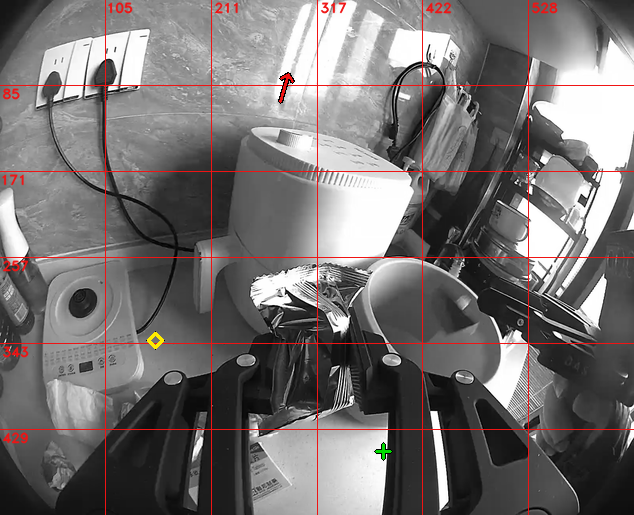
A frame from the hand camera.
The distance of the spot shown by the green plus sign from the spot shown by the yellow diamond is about 33.8 cm.
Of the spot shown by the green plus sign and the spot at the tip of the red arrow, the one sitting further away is the spot at the tip of the red arrow.
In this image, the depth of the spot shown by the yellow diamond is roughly 26.7 cm.
